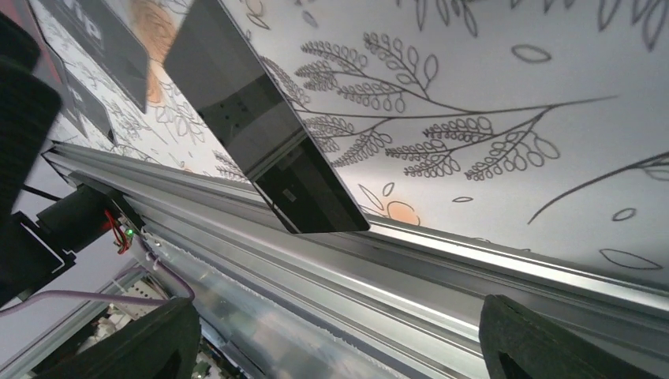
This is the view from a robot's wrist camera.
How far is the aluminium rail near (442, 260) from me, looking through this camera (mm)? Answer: 107mm
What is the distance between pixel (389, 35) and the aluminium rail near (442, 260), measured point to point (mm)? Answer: 71mm
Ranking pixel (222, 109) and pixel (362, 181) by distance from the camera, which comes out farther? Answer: Pixel (222, 109)
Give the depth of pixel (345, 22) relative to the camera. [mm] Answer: 70mm
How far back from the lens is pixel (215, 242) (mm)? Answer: 234mm
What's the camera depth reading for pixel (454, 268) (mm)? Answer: 105mm
